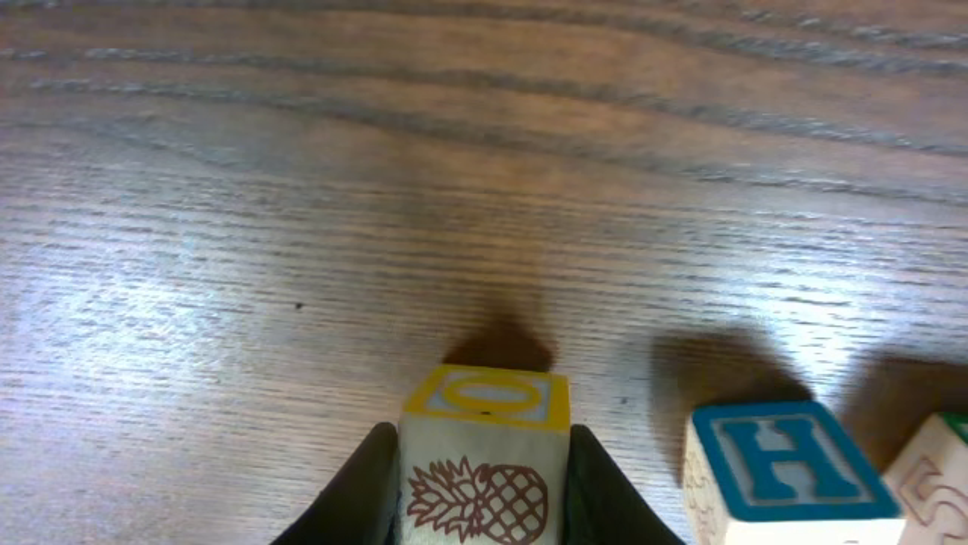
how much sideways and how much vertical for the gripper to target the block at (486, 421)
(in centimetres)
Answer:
0.1 cm to the right, 1.4 cm up
